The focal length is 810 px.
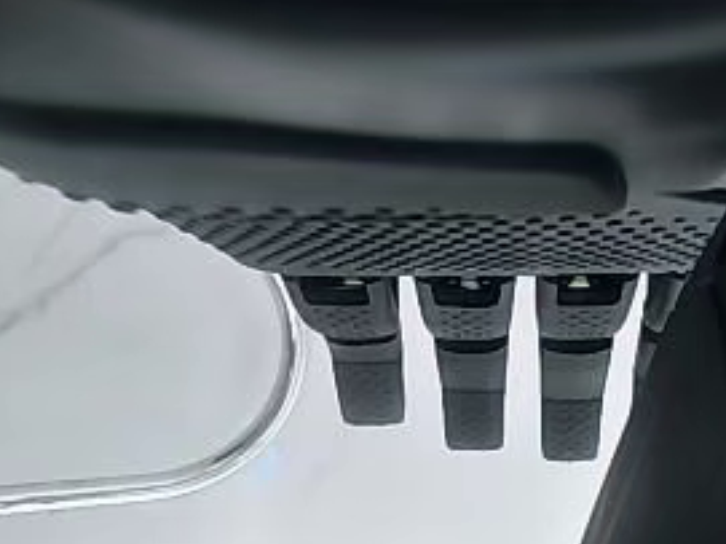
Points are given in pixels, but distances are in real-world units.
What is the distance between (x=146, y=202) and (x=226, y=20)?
0.98 inches

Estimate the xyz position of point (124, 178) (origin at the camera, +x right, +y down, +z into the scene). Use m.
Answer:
(-0.020, -0.008, 0.079)

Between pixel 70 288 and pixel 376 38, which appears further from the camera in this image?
pixel 70 288

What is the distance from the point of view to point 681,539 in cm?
6.7

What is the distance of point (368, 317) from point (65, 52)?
0.214 ft

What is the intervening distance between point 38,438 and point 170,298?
13.8 centimetres

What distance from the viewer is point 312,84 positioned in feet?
0.218

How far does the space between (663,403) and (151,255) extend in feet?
2.090

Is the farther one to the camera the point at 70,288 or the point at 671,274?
the point at 70,288

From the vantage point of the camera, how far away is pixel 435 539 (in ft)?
2.386

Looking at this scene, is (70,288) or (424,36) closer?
(424,36)

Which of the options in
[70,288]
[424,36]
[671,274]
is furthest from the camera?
[70,288]

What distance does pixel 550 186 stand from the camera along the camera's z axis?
0.070m

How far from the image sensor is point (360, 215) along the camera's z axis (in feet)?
0.274

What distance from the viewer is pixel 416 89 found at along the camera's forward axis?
0.212 feet

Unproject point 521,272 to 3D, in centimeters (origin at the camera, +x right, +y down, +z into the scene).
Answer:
(1.8, 0.0, 9.5)

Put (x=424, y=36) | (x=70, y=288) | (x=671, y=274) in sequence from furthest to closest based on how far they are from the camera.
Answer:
1. (x=70, y=288)
2. (x=671, y=274)
3. (x=424, y=36)

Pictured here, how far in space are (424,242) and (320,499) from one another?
25.47 inches

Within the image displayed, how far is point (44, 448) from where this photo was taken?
655 millimetres

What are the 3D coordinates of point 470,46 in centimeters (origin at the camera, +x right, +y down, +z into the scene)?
(0.8, -1.6, 6.1)

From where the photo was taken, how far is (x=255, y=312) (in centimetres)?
69.6

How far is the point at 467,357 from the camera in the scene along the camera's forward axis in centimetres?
14.4

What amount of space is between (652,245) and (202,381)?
624mm
